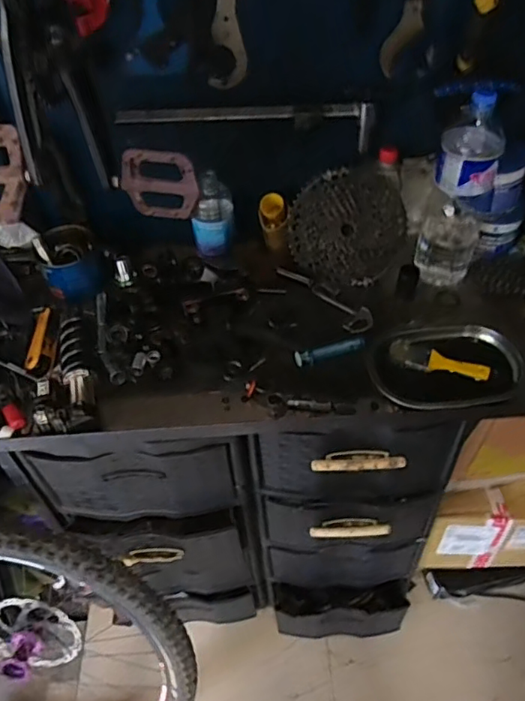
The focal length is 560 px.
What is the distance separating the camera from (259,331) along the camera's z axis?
884mm

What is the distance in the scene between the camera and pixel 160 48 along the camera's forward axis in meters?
0.79

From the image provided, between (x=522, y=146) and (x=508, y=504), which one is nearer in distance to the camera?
(x=522, y=146)

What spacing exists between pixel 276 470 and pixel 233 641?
66.1cm

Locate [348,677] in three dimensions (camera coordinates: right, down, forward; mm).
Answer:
(201, 765, 1306)

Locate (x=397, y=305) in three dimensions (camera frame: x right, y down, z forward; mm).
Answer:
(228, -76, 945)

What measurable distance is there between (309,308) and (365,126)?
302 mm

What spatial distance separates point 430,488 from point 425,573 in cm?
54.2

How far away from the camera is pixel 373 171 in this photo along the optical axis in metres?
0.92

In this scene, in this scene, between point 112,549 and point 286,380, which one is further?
point 112,549

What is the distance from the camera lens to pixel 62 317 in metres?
0.90

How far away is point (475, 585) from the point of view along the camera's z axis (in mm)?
1456

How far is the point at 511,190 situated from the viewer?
90.0cm

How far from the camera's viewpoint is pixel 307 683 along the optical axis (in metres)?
1.29

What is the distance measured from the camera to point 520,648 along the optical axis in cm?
132.1

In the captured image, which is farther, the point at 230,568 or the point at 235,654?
the point at 235,654

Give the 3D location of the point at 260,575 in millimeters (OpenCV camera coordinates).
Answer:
(-4, 500, 1242)

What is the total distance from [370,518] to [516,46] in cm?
76.0

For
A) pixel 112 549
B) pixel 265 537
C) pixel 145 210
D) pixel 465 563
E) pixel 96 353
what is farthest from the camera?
pixel 465 563

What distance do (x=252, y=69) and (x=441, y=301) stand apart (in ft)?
1.56

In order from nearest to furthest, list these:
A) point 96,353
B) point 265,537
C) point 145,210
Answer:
point 145,210, point 96,353, point 265,537

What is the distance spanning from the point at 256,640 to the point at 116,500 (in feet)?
2.11

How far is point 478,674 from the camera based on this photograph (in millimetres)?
1277
